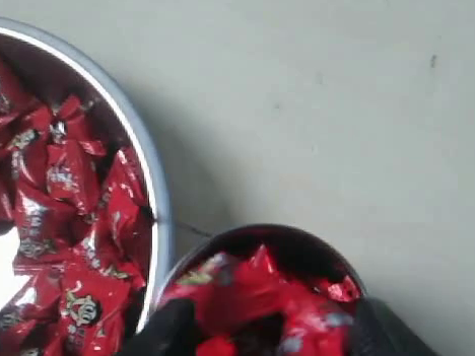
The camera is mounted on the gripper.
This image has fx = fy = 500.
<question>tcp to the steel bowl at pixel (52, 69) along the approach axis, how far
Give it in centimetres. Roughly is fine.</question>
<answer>14 cm.</answer>
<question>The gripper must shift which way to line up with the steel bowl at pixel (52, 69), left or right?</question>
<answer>Left.</answer>
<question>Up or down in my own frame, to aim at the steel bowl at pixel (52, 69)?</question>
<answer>Up.</answer>
